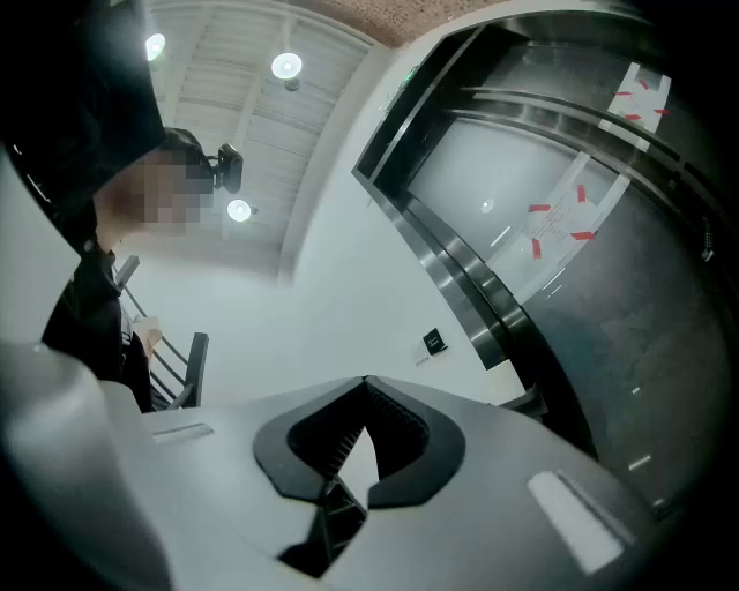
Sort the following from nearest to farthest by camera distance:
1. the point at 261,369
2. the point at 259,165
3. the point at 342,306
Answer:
the point at 342,306 < the point at 261,369 < the point at 259,165

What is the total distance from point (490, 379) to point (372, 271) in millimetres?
962

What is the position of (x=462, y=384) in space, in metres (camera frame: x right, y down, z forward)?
(0.348, 0.345, 0.568)

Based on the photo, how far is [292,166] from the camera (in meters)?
3.795

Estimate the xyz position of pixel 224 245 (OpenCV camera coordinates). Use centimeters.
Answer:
(-443.7, -147.5, 433.6)

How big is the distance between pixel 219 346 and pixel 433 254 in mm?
4270

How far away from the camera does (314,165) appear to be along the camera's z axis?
3617 millimetres

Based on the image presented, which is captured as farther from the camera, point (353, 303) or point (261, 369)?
point (261, 369)

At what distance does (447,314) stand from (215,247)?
6.179 meters

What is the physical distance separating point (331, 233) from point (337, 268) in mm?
719

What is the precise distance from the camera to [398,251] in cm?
102.6

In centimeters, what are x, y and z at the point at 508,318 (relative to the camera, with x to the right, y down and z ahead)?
(57.3, 10.2, 60.6)

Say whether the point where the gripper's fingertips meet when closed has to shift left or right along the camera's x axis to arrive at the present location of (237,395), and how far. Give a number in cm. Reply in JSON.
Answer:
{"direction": "left", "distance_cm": 251.6}

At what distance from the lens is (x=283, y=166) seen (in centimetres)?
372.5

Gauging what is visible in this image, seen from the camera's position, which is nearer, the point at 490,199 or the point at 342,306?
the point at 490,199

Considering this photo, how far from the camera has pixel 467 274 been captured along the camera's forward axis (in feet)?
2.630

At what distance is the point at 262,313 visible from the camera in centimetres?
383.5

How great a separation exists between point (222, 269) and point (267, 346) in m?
2.568

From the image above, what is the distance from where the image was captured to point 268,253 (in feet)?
16.390

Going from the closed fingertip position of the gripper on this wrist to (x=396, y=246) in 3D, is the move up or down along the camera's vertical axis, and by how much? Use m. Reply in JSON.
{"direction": "up", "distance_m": 0.345}

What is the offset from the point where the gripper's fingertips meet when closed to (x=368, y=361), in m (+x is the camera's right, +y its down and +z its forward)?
(0.002, 0.395, 0.988)

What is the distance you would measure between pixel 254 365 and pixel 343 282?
300.2 centimetres

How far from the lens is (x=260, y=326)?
361.2 cm

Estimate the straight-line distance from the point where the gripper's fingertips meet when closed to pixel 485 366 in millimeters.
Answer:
558

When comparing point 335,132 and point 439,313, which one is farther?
point 335,132

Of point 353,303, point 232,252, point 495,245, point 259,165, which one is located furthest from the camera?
point 232,252

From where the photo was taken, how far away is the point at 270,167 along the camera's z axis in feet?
11.934
